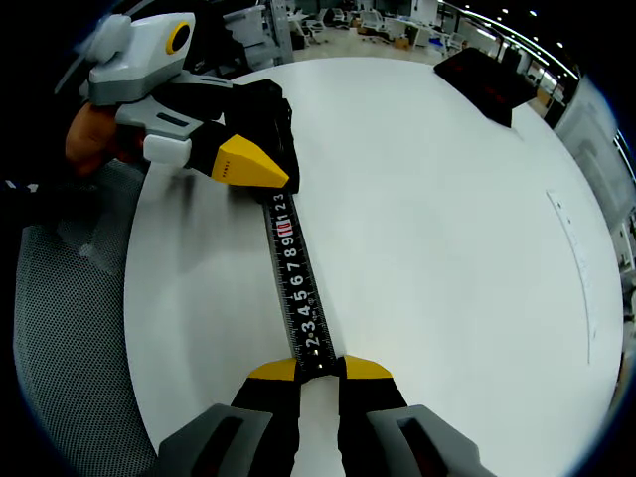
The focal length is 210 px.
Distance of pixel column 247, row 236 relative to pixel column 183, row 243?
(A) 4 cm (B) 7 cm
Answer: (B)
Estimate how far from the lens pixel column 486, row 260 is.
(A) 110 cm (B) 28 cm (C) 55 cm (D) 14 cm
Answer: (D)
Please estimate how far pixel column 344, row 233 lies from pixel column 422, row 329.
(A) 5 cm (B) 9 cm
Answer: (B)
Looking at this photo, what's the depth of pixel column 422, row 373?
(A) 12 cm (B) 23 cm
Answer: (A)
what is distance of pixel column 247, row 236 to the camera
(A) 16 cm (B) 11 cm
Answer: (A)
